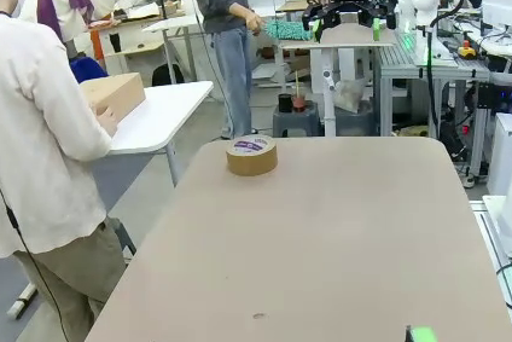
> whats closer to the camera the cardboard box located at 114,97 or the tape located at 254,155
tape
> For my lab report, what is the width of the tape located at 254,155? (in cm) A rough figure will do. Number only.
11
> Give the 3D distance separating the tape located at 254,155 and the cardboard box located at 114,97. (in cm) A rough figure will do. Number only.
68
